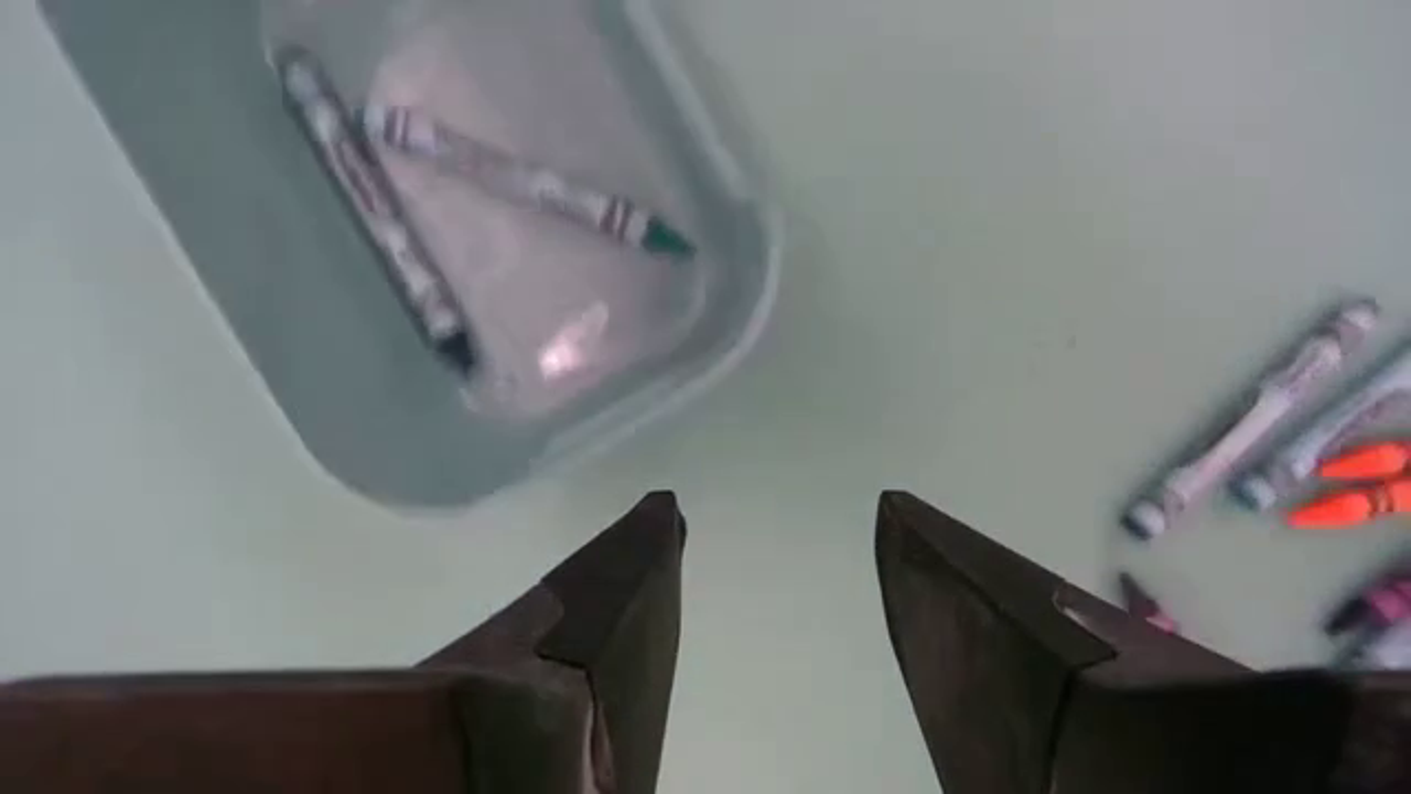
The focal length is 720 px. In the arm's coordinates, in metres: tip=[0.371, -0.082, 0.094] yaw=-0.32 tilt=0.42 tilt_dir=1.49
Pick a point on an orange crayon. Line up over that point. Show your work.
Orange crayon: at (1350, 508)
Where the gripper would land: (784, 490)
Offset right in the image ≈ 0.147 m
Offset up in the image ≈ -0.005 m
Image right, in the arm's axes = (cos(yaw), sin(yaw)) = (cos(-0.32), sin(-0.32)) = (0.949, -0.315)
Image up, in the arm's axes = (-sin(yaw), cos(yaw)) = (0.315, 0.949)
Move = offset right · image right + offset up · image up = 0.147 · (0.949, -0.315) + (-0.005) · (0.315, 0.949) = (0.138, -0.051) m
New position = tip + move = (0.371, -0.082) + (0.138, -0.051) = (0.509, -0.133) m
Length of the move = √(0.138² + (-0.051)²) = 0.147 m
Already lined up (within 0.02 m)? 0.147 ≥ 0.02, so no
